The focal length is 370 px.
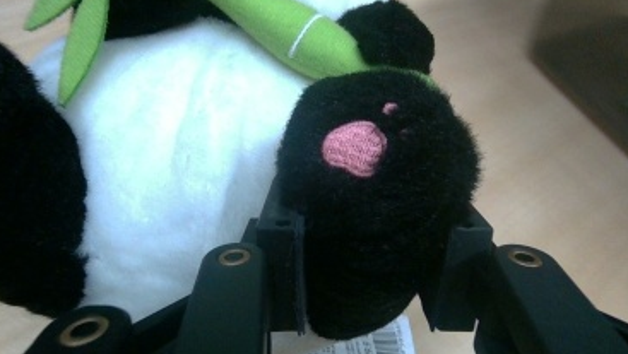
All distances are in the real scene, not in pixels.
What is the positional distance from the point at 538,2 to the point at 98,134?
33.8cm

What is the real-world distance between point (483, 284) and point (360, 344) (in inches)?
3.78

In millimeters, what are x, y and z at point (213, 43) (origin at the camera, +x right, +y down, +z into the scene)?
(-36, -48, 136)

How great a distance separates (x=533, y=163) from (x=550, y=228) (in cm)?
4.2

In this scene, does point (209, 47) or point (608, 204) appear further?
point (608, 204)

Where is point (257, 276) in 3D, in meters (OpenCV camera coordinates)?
(-0.010, 0.017, 0.065)

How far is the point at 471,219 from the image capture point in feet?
0.255

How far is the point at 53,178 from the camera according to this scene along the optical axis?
0.357 feet

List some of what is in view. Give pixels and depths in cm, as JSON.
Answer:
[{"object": "green plush bamboo stalk", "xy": [281, 23], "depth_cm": 11.5}, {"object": "barcode", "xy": [391, 353], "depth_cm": 15.3}]

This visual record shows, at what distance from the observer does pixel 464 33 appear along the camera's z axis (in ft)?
0.912

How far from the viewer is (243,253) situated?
0.072 metres

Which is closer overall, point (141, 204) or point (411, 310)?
point (141, 204)

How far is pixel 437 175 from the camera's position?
0.241ft

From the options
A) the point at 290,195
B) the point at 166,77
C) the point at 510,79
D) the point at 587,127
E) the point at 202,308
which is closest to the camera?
the point at 202,308

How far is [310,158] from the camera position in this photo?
0.077 meters

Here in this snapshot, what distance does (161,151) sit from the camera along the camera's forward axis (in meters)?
0.122

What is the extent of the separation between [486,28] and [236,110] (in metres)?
0.246

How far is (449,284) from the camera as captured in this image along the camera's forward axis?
77 mm
